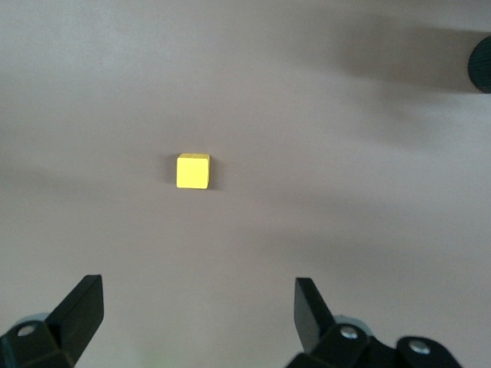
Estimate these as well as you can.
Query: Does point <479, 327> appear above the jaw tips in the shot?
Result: No.
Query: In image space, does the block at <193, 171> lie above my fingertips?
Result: Yes.
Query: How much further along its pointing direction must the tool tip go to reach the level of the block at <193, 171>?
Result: 0.363 m ahead.
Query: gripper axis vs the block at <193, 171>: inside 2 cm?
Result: No.
